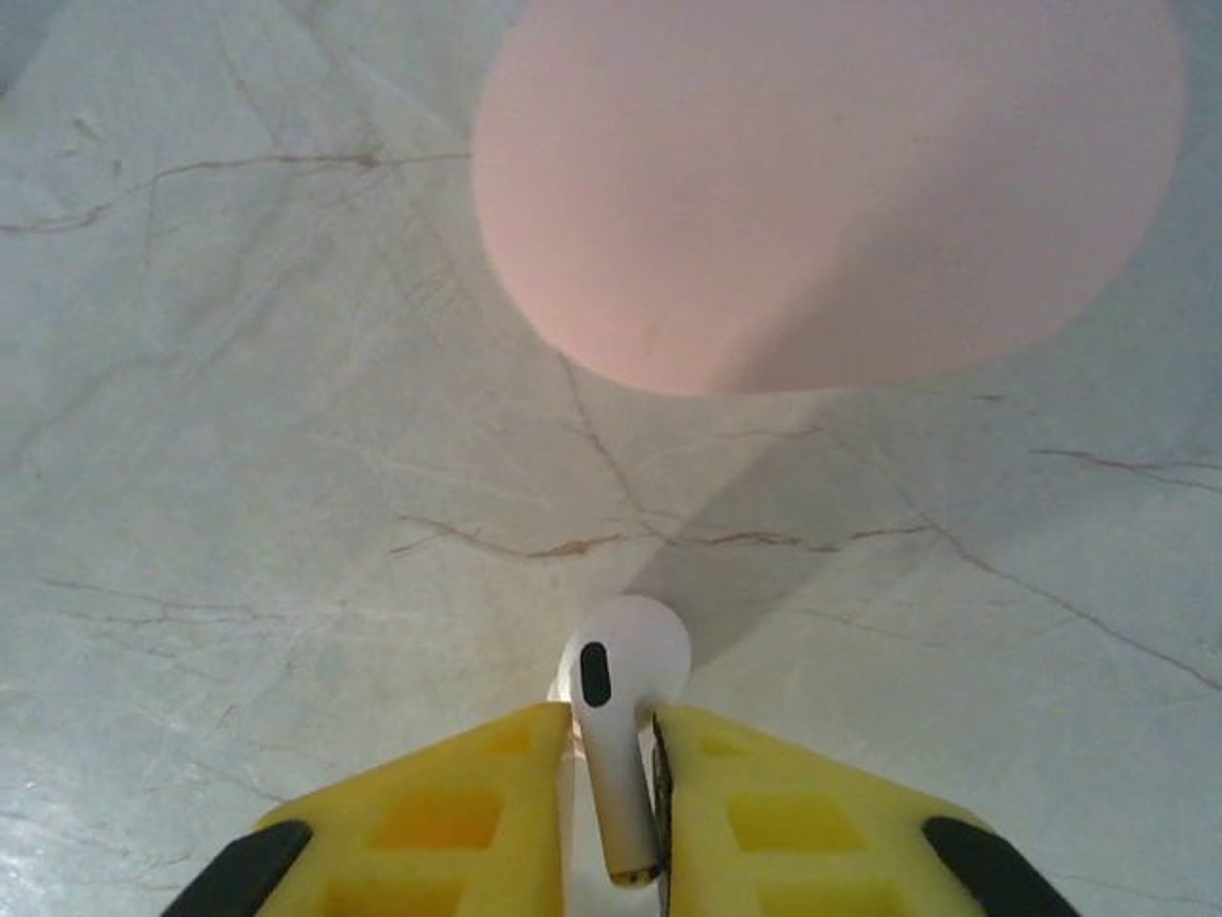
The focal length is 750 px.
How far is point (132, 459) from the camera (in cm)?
10.0
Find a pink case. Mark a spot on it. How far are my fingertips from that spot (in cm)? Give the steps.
Where the fingertips would meet: at (614, 744), depth: about 9.3 cm
Pink case: at (821, 191), depth: about 6.2 cm
Forward = object depth - fingertip depth = 6.2 - 9.3 = -3.1 cm
Right of the fingertips: about 1.7 cm
Down from the fingertips: about -5.7 cm
Total distance = sqrt(forward^2 + right^2 + down^2) = sqrt((-3.1)^2 + 1.7^2 + (-5.7)^2) = 6.7 cm
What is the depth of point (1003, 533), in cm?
9.5
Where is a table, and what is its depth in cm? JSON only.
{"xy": [230, 383], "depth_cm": 9.6}
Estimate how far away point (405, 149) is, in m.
0.088
